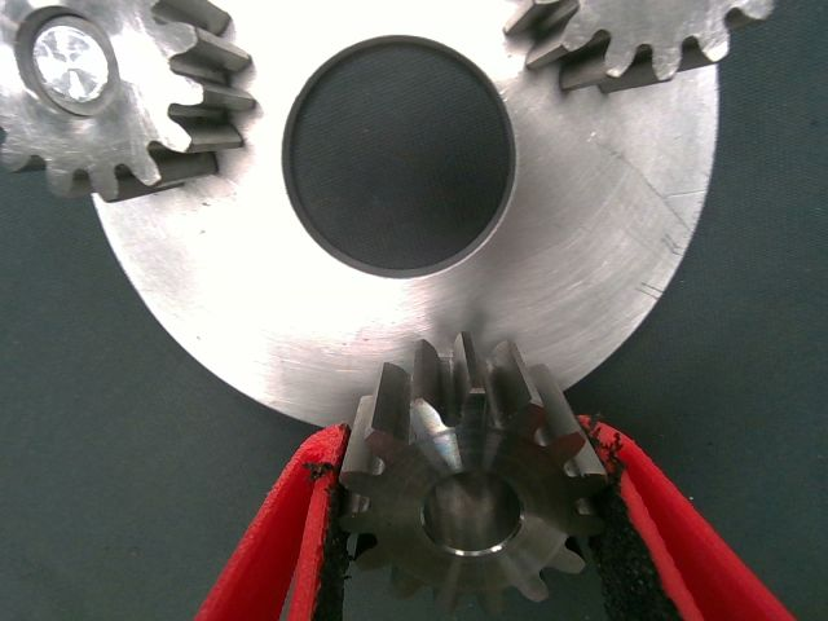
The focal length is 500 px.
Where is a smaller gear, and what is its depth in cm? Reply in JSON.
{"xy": [472, 466], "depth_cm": 7.5}
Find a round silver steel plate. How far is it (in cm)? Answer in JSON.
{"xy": [294, 326], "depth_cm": 11.9}
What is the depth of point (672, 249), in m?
0.114
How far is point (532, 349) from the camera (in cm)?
12.2
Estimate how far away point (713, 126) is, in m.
0.106
